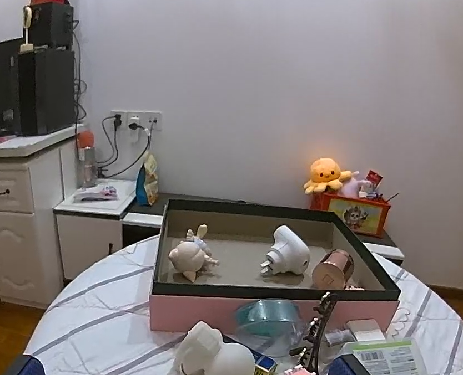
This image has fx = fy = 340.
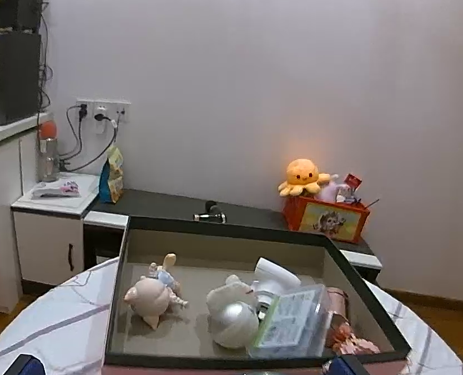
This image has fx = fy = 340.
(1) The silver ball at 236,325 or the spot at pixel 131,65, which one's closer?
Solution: That's the silver ball at 236,325.
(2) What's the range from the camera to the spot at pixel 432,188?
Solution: Estimated at 1.6 meters.
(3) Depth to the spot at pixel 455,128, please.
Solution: Somewhere near 1.5 meters.
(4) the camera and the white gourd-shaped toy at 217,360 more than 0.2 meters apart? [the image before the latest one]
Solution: yes
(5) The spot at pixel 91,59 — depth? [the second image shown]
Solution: About 1.3 meters.
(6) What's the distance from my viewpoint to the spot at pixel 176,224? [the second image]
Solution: 0.4 meters from the camera.
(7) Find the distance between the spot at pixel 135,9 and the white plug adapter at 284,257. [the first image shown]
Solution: My estimate is 1.4 meters.
